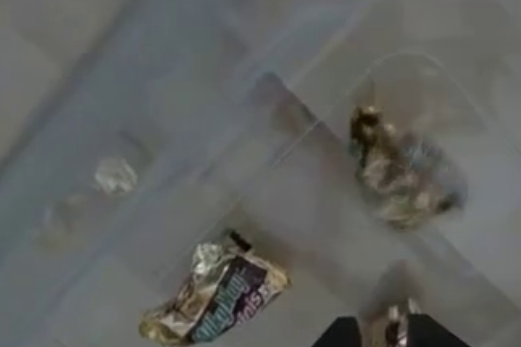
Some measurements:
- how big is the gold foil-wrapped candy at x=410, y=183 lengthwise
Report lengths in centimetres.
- Approximately 4.3 cm.
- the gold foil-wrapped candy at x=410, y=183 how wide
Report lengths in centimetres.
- My estimate is 2.8 cm.
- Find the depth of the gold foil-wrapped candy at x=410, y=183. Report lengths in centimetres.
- 18.2 cm or so.
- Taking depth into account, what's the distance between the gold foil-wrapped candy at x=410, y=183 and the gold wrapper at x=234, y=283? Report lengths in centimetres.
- My estimate is 7.1 cm.
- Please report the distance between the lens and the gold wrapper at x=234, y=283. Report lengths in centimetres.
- It's roughly 18.5 cm from the lens.
